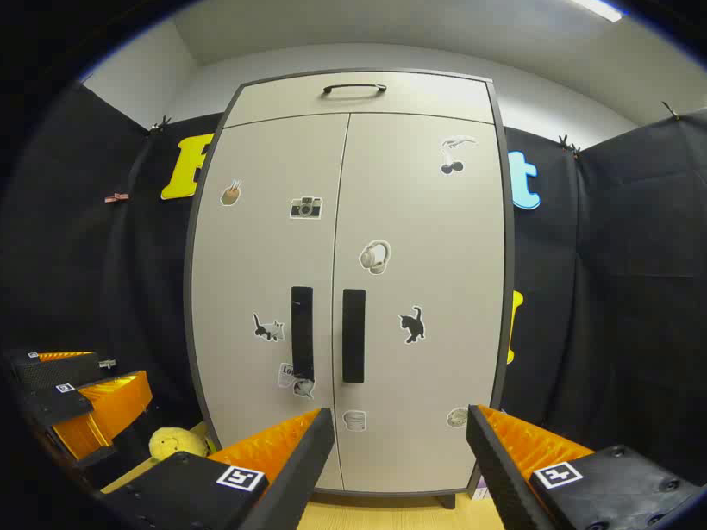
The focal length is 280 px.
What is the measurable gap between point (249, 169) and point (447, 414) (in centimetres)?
54.6

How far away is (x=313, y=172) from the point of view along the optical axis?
1.315ft

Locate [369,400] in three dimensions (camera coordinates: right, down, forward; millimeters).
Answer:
(17, 226, 364)

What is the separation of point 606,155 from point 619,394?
3.061ft

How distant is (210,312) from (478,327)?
16.69 inches

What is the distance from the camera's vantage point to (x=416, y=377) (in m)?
0.355

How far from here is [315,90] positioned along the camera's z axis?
16.72 inches

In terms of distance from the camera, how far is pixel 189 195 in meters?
0.794

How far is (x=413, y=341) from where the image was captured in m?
0.358

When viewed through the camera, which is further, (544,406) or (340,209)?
(544,406)

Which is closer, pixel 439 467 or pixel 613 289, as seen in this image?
pixel 439 467

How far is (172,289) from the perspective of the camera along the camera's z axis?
748mm

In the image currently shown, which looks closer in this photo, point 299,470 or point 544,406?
point 299,470

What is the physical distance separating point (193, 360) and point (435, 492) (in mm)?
542

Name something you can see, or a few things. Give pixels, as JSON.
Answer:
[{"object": "yellow plush", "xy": [177, 441]}]

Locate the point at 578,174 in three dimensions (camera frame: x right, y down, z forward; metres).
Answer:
(0.859, -0.442, 0.773)

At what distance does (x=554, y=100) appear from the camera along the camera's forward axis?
82.6cm

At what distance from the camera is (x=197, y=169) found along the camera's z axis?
79.8cm
